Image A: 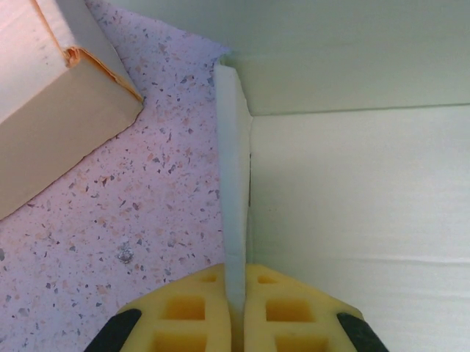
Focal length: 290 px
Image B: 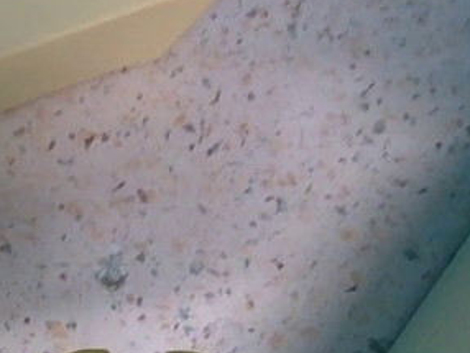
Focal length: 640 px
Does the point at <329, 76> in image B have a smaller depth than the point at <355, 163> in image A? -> no
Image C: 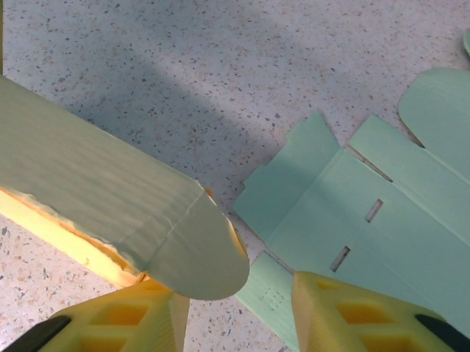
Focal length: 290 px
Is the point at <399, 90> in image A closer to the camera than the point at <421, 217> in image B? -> yes
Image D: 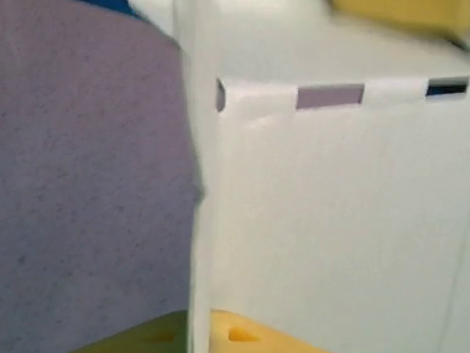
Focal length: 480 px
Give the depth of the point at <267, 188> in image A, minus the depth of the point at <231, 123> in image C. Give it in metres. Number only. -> -0.116
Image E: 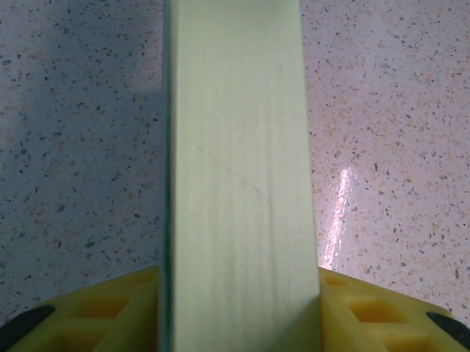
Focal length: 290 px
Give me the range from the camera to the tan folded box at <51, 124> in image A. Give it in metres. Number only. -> 0.099
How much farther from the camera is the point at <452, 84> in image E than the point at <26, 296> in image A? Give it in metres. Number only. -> 0.088
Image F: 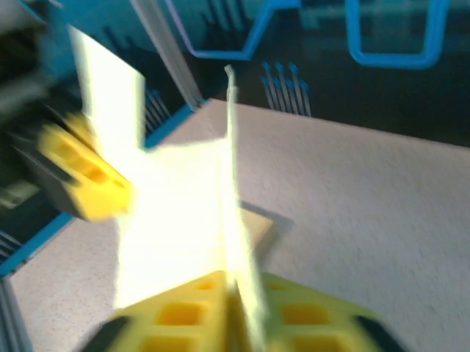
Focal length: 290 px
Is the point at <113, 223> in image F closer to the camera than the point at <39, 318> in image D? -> no
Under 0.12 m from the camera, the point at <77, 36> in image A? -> yes
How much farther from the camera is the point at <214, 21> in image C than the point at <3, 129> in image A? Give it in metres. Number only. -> 0.162
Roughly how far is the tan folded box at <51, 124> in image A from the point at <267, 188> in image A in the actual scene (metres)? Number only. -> 0.080
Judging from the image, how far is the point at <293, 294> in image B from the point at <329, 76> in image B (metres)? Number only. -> 0.059
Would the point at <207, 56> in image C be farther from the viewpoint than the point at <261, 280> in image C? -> yes
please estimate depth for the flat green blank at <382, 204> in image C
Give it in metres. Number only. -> 0.212
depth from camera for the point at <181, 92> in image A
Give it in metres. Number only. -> 0.122
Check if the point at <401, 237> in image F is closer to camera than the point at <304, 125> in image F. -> yes
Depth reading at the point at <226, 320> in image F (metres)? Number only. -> 0.068
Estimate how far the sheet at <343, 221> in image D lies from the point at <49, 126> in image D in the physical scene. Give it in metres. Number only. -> 0.458
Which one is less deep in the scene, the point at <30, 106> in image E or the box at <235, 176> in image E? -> box at <235, 176> in image E
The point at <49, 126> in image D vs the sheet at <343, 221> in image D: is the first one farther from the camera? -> yes
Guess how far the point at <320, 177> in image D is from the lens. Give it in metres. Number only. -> 0.108
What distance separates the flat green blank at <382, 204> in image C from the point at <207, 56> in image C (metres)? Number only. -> 0.182
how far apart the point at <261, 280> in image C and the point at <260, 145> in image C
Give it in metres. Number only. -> 0.098
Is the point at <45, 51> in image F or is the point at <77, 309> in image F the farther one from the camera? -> point at <77, 309> in image F
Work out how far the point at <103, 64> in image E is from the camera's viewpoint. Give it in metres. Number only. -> 0.181
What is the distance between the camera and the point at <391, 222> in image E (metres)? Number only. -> 0.185
